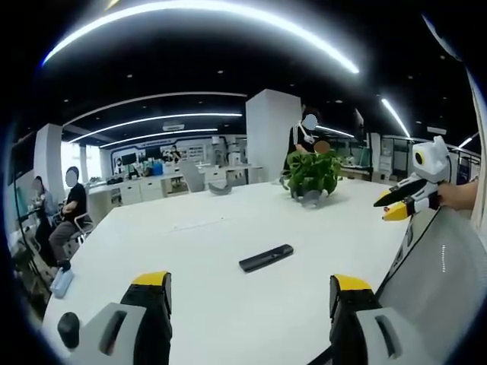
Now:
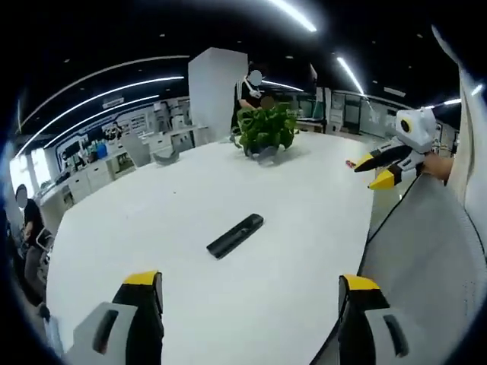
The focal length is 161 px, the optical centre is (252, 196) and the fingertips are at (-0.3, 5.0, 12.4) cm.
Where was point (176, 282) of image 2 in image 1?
[202, 287]
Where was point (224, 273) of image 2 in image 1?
[249, 286]
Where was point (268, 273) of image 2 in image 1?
[286, 291]
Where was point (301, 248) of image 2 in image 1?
[321, 276]
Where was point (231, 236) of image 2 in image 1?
[262, 258]
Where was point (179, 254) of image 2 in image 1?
[212, 264]
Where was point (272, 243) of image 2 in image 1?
[296, 269]
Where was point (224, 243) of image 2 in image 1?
[255, 262]
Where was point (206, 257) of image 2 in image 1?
[235, 271]
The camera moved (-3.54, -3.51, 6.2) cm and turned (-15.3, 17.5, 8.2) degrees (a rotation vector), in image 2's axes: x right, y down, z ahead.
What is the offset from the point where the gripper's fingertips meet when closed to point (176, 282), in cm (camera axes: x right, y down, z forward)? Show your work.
In image 1: (202, 287)
Lens distortion: too large to triangulate
Depth by eye ≈ 25.0 cm
Right of the camera ≈ -14.4 cm
Down from the camera ≈ 16.3 cm
From the fingertips = (right, down, depth) - fingertips = (-14.4, 16.3, 25.0) - (-0.3, 5.0, 12.4) = (-14.1, 11.3, 12.6) cm
If I closed now, would that point be between the fingertips? no
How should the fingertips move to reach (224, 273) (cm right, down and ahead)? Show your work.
In image 1: (249, 286)
Lens distortion: large, but it mostly cancels out here
With the camera's turn undone = (249, 286) rotated by (15.3, -17.5, -8.2) degrees = (210, 241)
Disparity in y = 241 - 273 = -32 px
Pixels from centre = 241 - 196 = 45 px
Depth = (focal length · move down - pixels from centre · move ahead) / disparity = (161 · (-3.51) - 45 · 6.2) / (-32) = (-565.11 - 279) / (-32) = -844.11 / (-32) = 26.4 cm
Right of the camera ≈ -4.9 cm
Down from the camera ≈ 13.8 cm
From the fingertips = (right, down, depth) - fingertips = (-4.9, 13.8, 26.4) - (-0.3, 5.0, 12.4) = (-4.6, 8.8, 14.0) cm
If I closed now, would that point be between the fingertips? no
